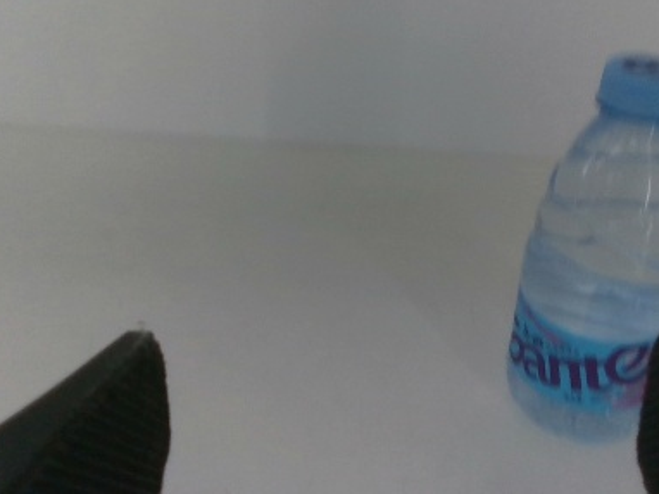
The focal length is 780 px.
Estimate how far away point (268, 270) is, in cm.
44.7
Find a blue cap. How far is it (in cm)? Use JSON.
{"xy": [646, 87], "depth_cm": 27.9}
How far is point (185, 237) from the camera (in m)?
0.475
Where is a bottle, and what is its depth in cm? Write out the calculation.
Pixel: (611, 237)
Edge pixels: (566, 435), (655, 57)
Size in pixels = √((655 - 566)² + (435 - 57)²) = 388 px
Physical size ≈ 16.5 cm
Depth = focal length · physical size / size in pixels = 780 · 16.5 / 388 = 33.2 cm
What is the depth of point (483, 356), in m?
0.391
